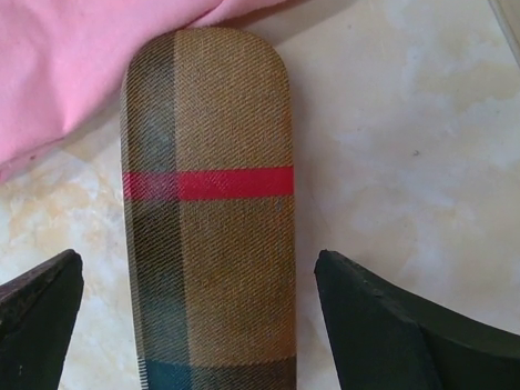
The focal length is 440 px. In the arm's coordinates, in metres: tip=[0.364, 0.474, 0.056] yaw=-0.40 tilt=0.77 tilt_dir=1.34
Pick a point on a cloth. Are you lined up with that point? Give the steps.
Cloth: at (7, 32)
Where the gripper would land if it went straight down: (201, 259)
Offset right in the picture ~ -0.079 m
Offset up in the picture ~ 0.081 m
Picture right, in the arm's axes = (cos(yaw), sin(yaw)) = (cos(-0.40), sin(-0.40)) = (0.921, -0.389)
Picture up, in the arm's axes = (-sin(yaw), cos(yaw)) = (0.389, 0.921)
Move = offset right * picture right + offset up * picture up = -0.079 * (0.921, -0.389) + 0.081 * (0.389, 0.921) = (-0.041, 0.105) m
Goal = tip + move = (0.364, 0.474) + (-0.041, 0.105) = (0.323, 0.579) m
Distance to move = sqrt((-0.041)**2 + 0.105**2) = 0.113 m
Lined up (within 0.02 m)? 0.113 >= 0.02, so no
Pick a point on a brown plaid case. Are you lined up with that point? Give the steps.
Brown plaid case: at (206, 113)
Where the gripper would land if it went straight down: (201, 259)
Offset right in the picture ~ 0.002 m
Offset up in the picture ~ 0.049 m
Picture right, in the arm's axes = (cos(yaw), sin(yaw)) = (cos(-0.40), sin(-0.40)) = (0.921, -0.389)
Picture up, in the arm's axes = (-sin(yaw), cos(yaw)) = (0.389, 0.921)
Move = offset right * picture right + offset up * picture up = 0.002 * (0.921, -0.389) + 0.049 * (0.389, 0.921) = (0.021, 0.044) m
Goal = tip + move = (0.364, 0.474) + (0.021, 0.044) = (0.385, 0.518) m
Distance to move = sqrt(0.021**2 + 0.044**2) = 0.049 m
Lined up (within 0.02 m)? 0.049 >= 0.02, so no
